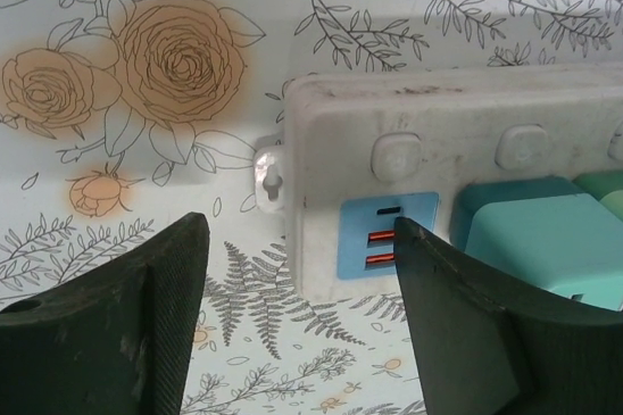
> To swap the places of the teal plug at (597,263) and the white power strip at (428,133), which way in the image must the teal plug at (597,263) move, left or right?
left
> If the teal plug at (597,263) were dragged vertically to the bottom of the photo, would the bottom-left quarter contain it?
no
> For a grab at the centre of this view, which way would the grab be too far relative to the white power strip at (428,133), left or right?
left
